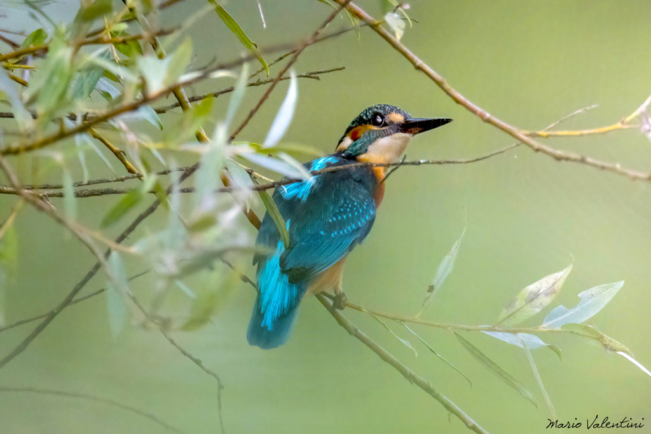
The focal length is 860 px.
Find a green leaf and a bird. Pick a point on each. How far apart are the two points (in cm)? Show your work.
Green leaf: pixel (442, 272), depth ≈ 39.0 cm
Bird: pixel (327, 219), depth ≈ 41.0 cm
Offset in the image plane ≈ 5.8 cm
Depth offset = 41.0 − 39.0 = 2.0 cm
Straight-line distance = √(offset in the image plane² + depth offset²) = √(5.8² + 2.0²) = 6.1 cm
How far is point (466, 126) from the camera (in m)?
0.45
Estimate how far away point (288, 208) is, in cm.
40.7
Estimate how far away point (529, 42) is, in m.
0.46
